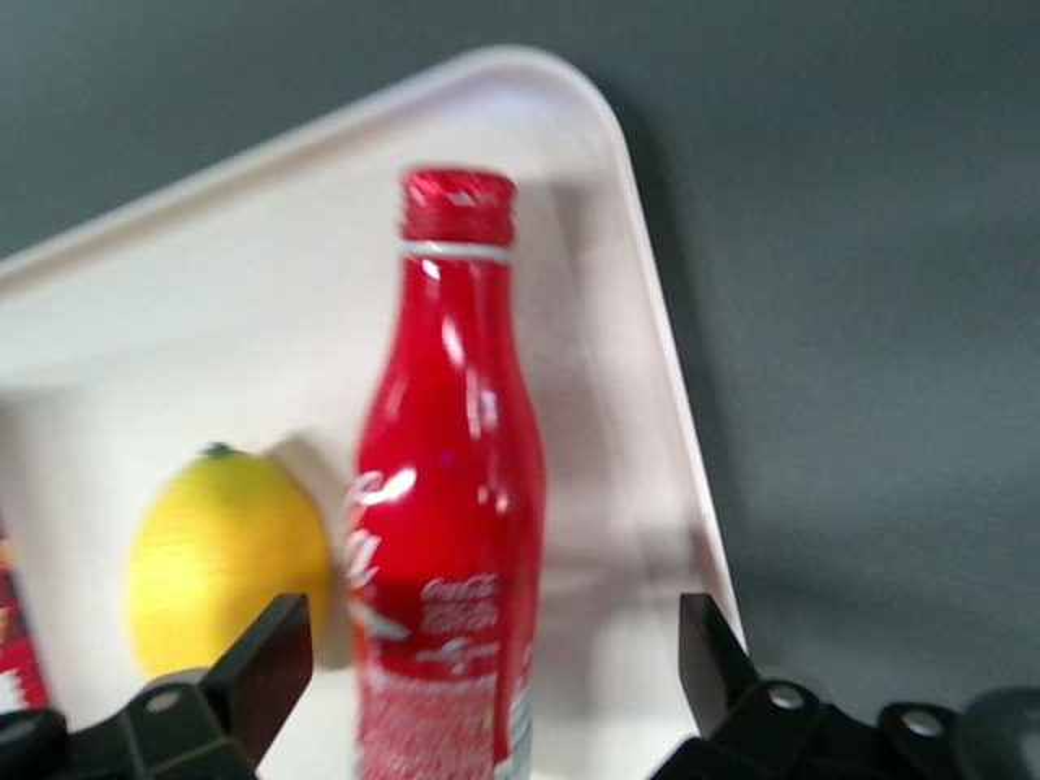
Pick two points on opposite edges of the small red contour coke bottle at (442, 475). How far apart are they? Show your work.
Real size: about 4.6 cm
Edge pixels: (356, 471), (544, 480)
Size in the image = sqrt((544 - 356)^2 + (480 - 471)^2) = 188 px
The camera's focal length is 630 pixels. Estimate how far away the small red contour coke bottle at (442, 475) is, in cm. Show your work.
Distance = focal length * real size / size in the image = 630 * 4.6 / 188 = 15.4 cm
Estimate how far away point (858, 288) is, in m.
0.154
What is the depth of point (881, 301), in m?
0.153
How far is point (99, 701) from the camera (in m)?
0.252
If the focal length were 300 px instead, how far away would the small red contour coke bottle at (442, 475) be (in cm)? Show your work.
Distance = focal length * real size / size in the image = 300 * 4.6 / 188 = 7.3 cm
